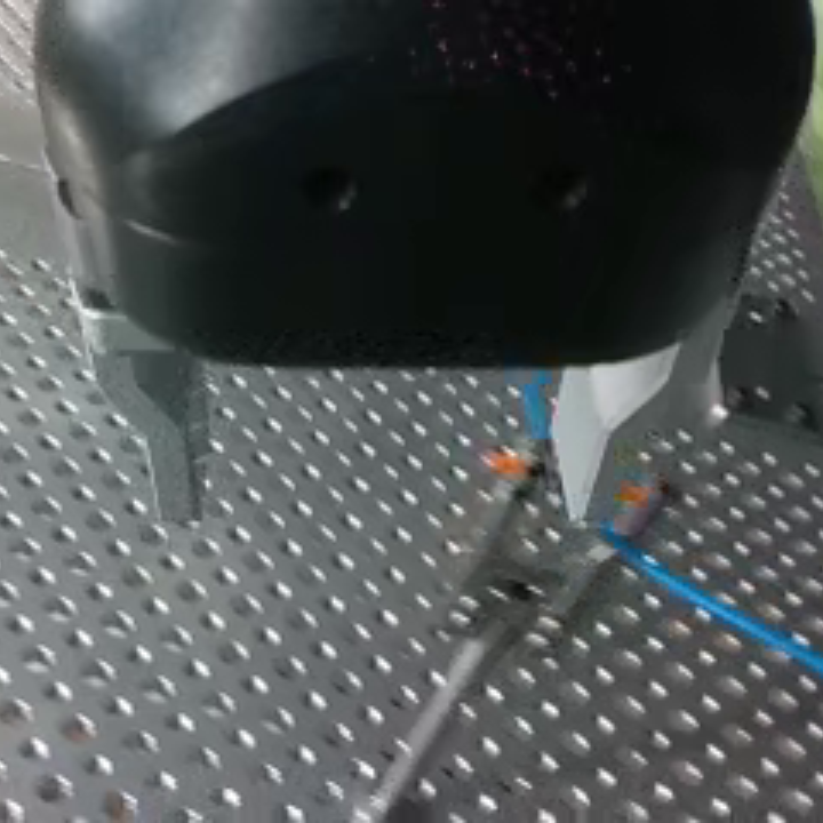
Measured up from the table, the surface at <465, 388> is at 0 millimeters.
